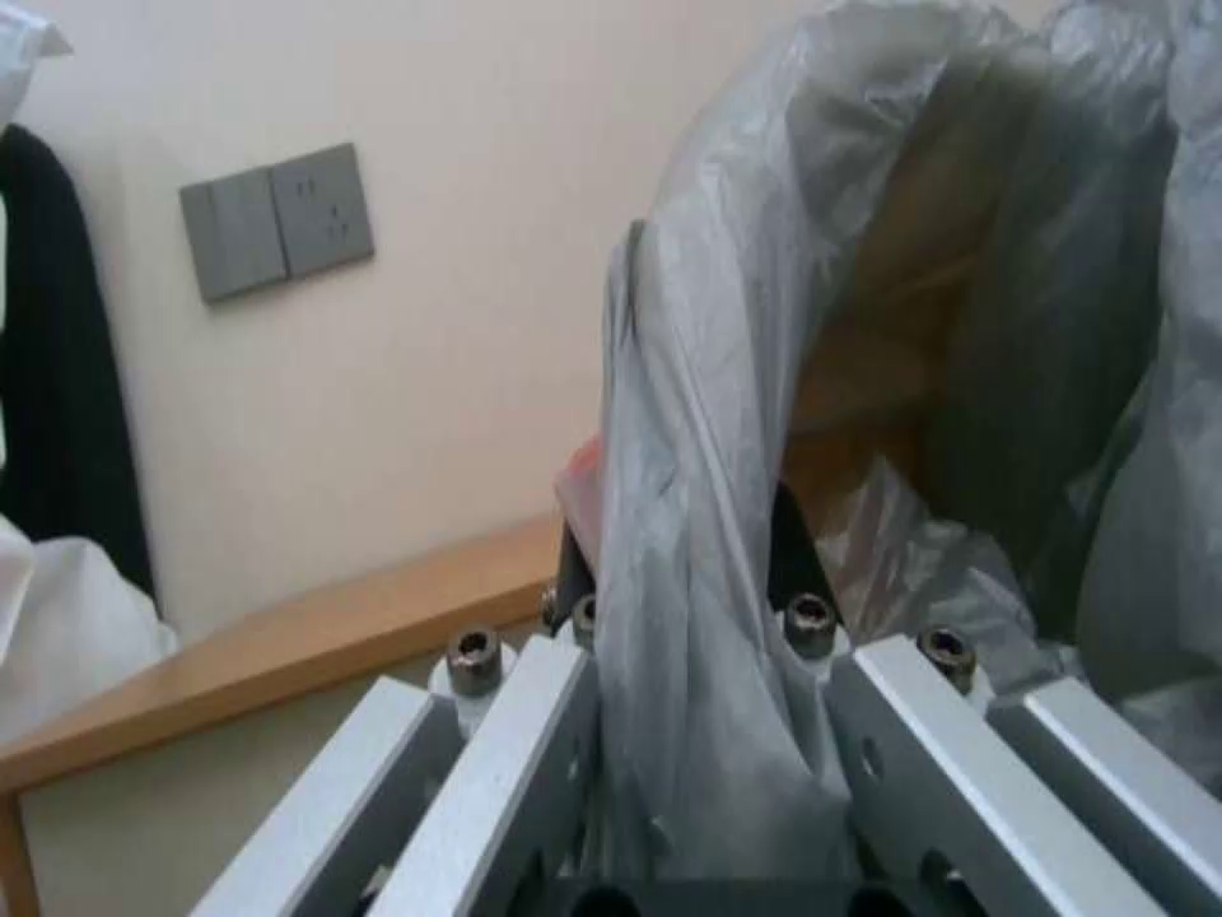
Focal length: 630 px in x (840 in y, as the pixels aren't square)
In reality, the grey block near [316, 189] is 8.3 centimetres wide.
Measured from the camera, the grey block near [316, 189] is 61.9 centimetres away.
